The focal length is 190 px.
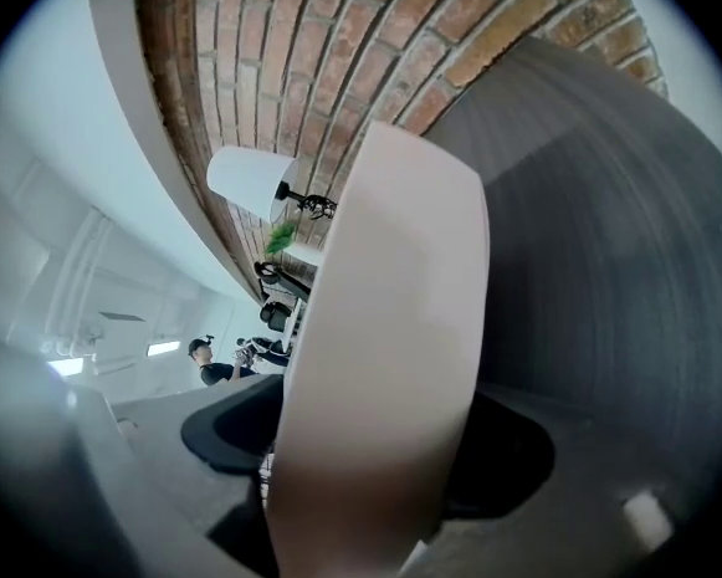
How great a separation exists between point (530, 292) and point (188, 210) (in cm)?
107.2

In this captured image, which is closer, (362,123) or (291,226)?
(362,123)

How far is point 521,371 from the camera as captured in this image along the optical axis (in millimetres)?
87

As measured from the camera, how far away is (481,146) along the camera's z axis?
0.526 feet

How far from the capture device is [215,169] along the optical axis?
29.6 cm

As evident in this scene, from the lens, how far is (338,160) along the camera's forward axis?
16.59 inches

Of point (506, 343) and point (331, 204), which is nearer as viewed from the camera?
point (506, 343)

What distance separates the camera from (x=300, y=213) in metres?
0.676

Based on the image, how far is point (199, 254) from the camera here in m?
1.088

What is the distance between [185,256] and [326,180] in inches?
65.49

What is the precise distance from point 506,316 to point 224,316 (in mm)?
5031

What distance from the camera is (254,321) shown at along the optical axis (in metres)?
4.102

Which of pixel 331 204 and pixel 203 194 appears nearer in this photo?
pixel 331 204

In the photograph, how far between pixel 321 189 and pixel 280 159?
0.222 m

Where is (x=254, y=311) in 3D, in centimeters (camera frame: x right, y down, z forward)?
(-256.4, 55.0, 413.2)

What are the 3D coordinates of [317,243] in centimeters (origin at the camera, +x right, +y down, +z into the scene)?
(-20.8, -22.0, 86.8)

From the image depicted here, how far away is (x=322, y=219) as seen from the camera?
27.03 inches
